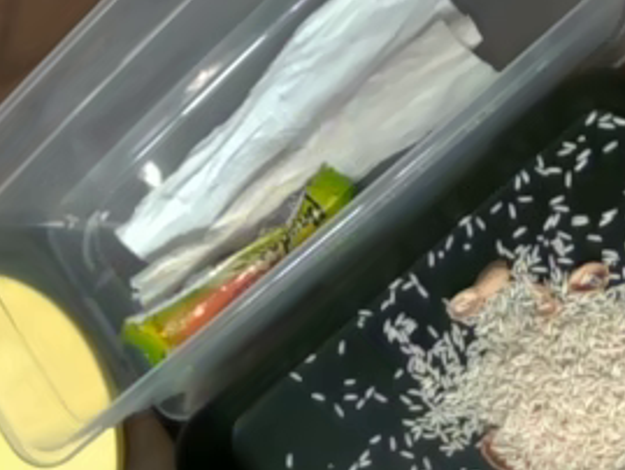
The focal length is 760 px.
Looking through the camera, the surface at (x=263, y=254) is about 35.8cm away.
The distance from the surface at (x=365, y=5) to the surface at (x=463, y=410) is 19.3cm.
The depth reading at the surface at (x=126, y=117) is 39.4cm.
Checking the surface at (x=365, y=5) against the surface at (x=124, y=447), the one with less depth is the surface at (x=365, y=5).
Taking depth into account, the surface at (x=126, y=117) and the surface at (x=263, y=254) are 10.7cm apart.
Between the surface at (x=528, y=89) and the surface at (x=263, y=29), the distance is 14.0cm.
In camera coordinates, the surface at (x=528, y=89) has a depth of 31.3cm.
